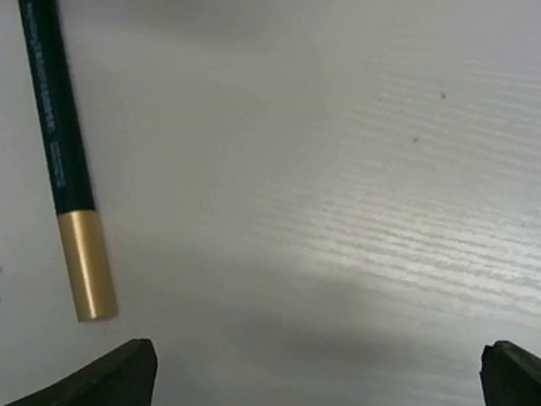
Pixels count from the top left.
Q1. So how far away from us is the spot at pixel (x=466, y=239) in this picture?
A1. About 0.210 metres from the camera.

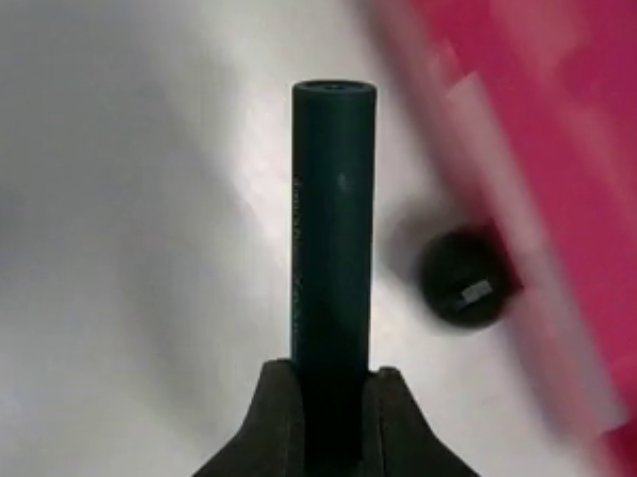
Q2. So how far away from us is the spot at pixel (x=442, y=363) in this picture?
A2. About 0.269 metres from the camera.

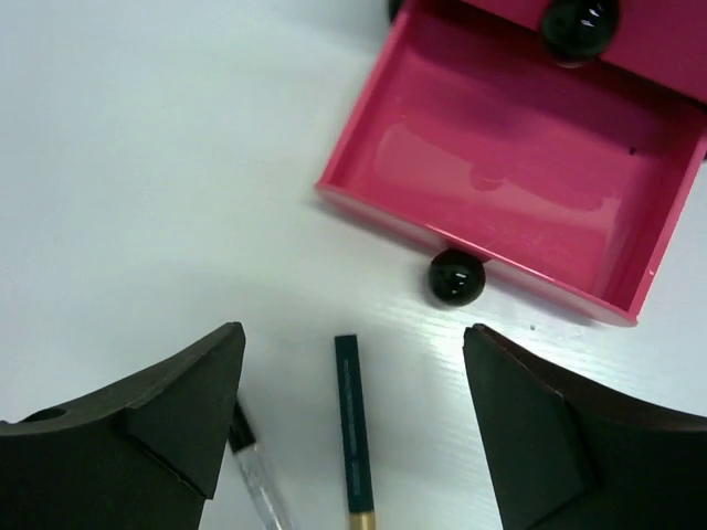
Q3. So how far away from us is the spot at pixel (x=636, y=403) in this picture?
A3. About 0.082 metres from the camera.

